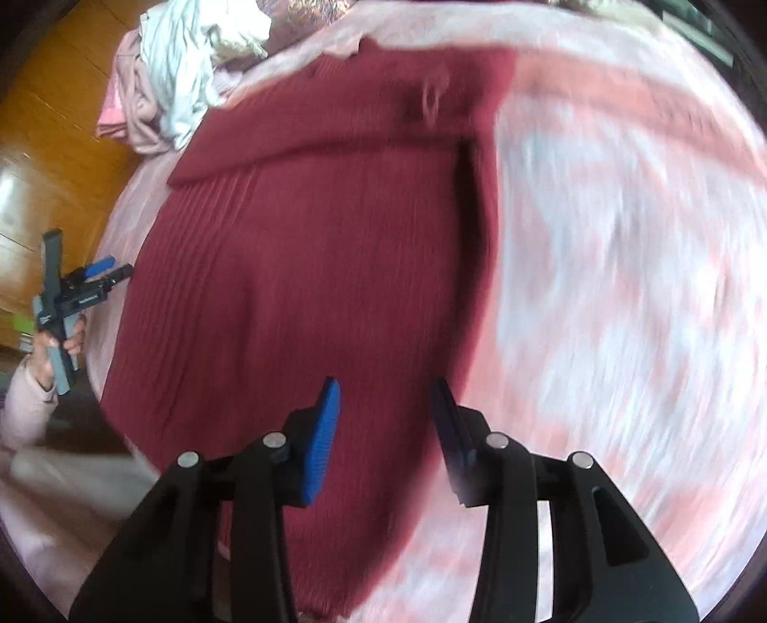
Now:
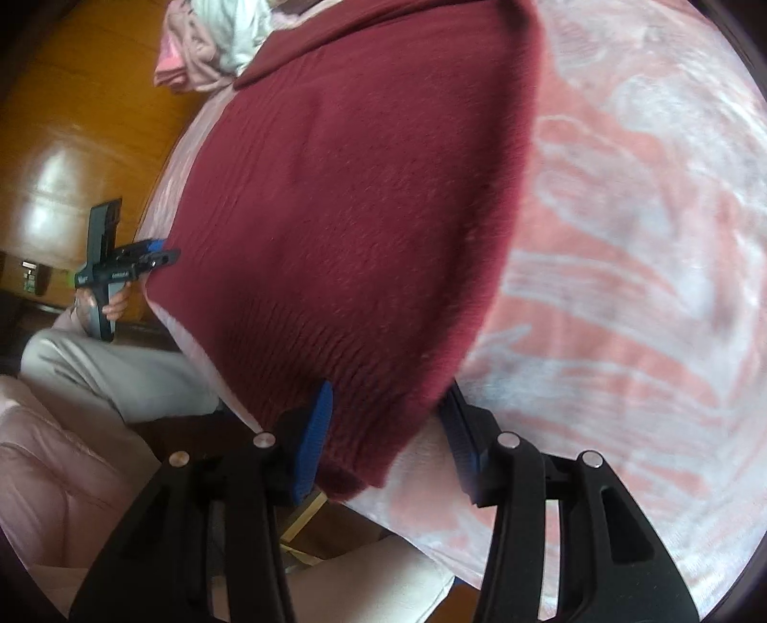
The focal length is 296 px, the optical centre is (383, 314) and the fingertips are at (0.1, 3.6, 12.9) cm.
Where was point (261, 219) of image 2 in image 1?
[213, 404]
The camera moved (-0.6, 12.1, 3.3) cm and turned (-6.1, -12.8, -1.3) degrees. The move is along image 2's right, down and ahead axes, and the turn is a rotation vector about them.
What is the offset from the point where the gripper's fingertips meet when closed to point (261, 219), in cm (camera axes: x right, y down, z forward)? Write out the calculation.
Match in image 1: (213, 404)
Lens distortion: too large to triangulate
Depth ≈ 20.2 cm
Right of the camera ≈ -9.3 cm
Down from the camera ≈ -7.2 cm
Offset = (right, down, depth) − fingertips = (-9.3, -7.2, 20.2) − (0.1, 3.6, 12.9) = (-9.4, -10.8, 7.3) cm
Is that point where the fingertips would close? no
